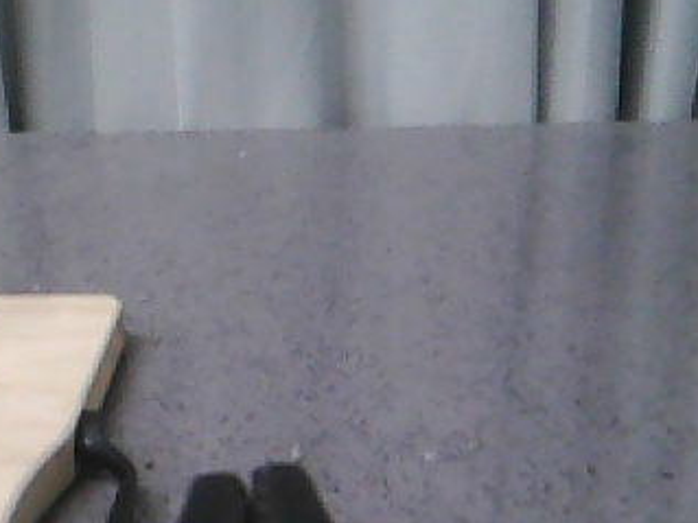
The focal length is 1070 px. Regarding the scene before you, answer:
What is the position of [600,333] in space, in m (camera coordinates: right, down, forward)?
(0.092, 0.027, 0.405)

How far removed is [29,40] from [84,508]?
1.582 feet

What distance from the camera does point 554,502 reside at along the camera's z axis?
30.1cm

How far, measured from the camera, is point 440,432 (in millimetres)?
336

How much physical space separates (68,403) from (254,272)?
159 mm

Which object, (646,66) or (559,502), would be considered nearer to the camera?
(559,502)

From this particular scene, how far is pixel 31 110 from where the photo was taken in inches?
28.06

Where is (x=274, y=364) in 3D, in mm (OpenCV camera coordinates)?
(-26, 37, 379)

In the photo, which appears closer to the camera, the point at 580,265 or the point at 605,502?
the point at 605,502

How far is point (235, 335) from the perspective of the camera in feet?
1.313

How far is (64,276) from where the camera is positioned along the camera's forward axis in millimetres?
457

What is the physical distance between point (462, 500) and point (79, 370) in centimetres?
12.4

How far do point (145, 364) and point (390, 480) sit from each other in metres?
0.111

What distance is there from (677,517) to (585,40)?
0.453 m

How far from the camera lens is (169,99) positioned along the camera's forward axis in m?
0.704

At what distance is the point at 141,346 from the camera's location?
0.391m

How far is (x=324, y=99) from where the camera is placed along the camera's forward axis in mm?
704

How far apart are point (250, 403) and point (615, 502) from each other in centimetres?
11.7

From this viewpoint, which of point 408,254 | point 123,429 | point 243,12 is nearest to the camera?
point 123,429

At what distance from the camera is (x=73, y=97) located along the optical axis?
28.40 inches

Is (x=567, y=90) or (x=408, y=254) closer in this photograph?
(x=408, y=254)

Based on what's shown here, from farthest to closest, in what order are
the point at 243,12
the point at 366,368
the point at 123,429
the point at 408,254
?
the point at 243,12
the point at 408,254
the point at 366,368
the point at 123,429

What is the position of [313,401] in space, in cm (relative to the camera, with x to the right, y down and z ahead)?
(-1.2, 4.6, 35.3)
